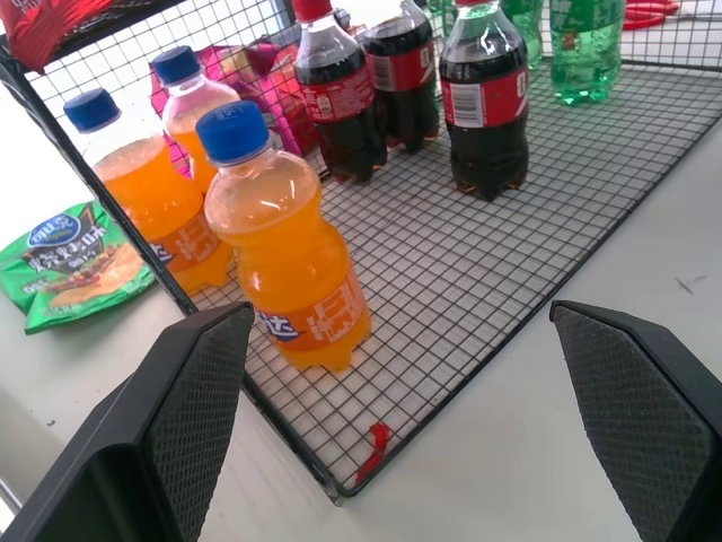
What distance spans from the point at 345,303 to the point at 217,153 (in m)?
0.102

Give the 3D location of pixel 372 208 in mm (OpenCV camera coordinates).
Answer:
(12, -57, 389)

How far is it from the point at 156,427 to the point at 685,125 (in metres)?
0.449

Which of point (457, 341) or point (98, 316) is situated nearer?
point (457, 341)

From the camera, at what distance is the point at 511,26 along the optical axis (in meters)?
0.293

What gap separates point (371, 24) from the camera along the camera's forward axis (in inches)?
14.55

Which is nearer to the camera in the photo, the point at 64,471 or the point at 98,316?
the point at 64,471

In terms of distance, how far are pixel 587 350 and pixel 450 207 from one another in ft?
0.926

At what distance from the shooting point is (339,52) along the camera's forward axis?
0.343m

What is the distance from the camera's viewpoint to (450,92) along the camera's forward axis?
1.004 feet

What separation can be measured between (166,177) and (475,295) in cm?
22.4

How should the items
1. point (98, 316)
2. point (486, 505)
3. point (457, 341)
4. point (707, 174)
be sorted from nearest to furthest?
1. point (486, 505)
2. point (457, 341)
3. point (707, 174)
4. point (98, 316)

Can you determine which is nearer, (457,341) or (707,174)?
(457,341)

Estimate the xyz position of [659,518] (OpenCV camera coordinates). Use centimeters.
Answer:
(4.7, 3.8, 6.8)

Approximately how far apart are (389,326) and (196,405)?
0.223 m

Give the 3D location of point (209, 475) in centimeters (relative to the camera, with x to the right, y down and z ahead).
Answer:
(-2.6, 3.5, 7.7)

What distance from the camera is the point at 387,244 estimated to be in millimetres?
350

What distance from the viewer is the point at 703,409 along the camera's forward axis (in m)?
0.061

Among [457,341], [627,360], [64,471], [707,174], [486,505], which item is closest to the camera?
[64,471]

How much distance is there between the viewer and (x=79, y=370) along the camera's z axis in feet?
1.106

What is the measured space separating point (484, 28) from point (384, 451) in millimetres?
266

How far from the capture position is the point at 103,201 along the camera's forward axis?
0.478 feet

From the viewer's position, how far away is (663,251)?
274 mm
